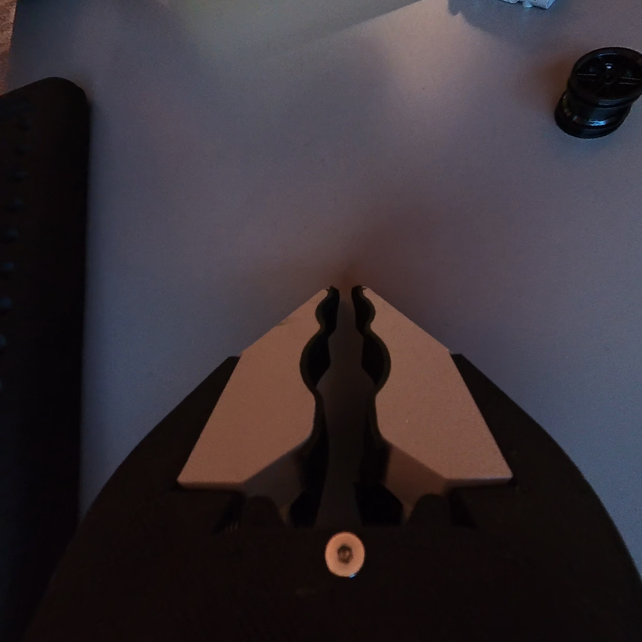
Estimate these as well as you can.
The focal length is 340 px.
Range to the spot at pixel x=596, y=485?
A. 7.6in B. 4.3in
B.

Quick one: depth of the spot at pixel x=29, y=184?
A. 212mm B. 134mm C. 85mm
A.

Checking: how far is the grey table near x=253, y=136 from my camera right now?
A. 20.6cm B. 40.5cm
A.

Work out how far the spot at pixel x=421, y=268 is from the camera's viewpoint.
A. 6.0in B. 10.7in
A.

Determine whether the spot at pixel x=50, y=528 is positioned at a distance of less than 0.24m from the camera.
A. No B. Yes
B.

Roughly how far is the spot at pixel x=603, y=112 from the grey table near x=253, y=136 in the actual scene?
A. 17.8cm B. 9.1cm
A.

